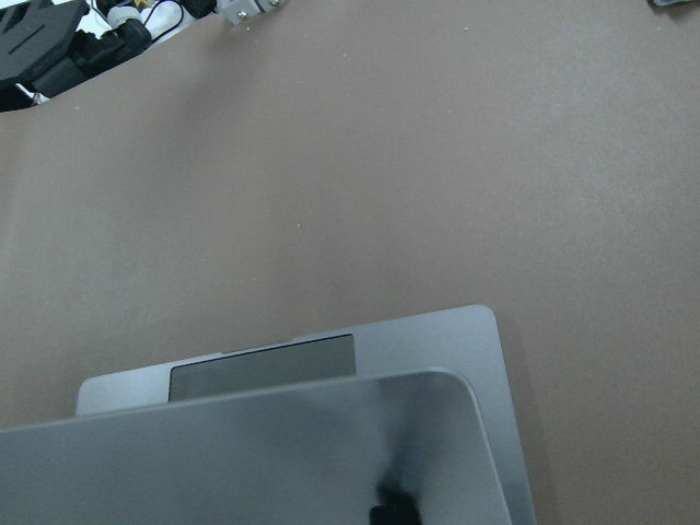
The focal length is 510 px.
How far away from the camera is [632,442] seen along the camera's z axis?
0.801ft

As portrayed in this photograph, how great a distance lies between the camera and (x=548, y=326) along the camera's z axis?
0.279 m

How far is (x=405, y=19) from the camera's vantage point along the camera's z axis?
0.408 m

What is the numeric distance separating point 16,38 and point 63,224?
0.314 m

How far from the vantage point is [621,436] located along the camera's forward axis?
24.7 cm

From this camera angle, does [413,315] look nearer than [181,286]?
Yes

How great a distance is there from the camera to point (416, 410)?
0.523ft

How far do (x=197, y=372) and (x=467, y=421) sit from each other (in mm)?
235

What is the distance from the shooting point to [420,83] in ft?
1.237

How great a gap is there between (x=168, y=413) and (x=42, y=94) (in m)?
0.570

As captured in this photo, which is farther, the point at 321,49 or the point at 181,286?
the point at 321,49

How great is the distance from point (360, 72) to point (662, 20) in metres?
0.209

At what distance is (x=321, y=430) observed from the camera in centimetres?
16.9

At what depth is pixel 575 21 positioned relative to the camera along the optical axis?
34.7cm

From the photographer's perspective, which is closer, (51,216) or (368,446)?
(368,446)

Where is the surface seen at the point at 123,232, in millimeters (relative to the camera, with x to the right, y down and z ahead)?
(-197, -25, 436)

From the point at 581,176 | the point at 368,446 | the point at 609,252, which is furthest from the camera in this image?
the point at 581,176

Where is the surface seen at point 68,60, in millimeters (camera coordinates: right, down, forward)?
(-327, -231, 582)

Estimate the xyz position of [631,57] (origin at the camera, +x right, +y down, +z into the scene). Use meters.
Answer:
(0.179, -0.130, 0.322)

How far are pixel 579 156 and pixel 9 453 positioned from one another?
32.8 centimetres

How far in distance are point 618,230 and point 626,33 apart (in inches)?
5.59

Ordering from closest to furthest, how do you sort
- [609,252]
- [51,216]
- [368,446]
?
[368,446] → [609,252] → [51,216]

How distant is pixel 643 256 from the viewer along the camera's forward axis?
0.274m
